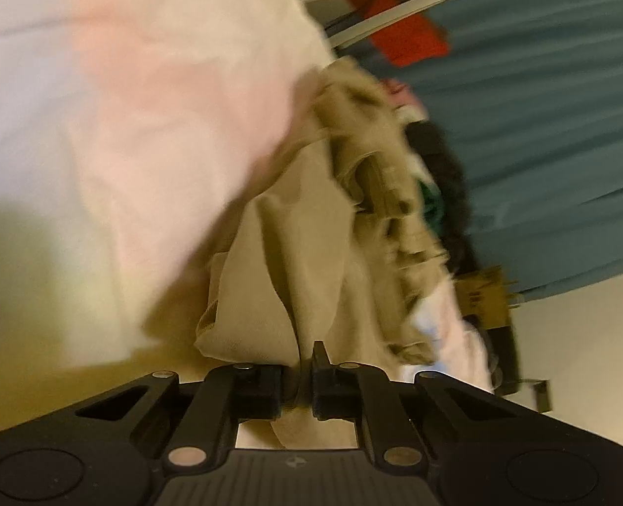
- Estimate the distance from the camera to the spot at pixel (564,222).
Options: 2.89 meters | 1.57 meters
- 1.57 meters
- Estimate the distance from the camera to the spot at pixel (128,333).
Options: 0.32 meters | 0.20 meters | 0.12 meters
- 0.12 meters
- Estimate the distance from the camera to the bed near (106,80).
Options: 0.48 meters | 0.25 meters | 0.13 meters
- 0.13 meters
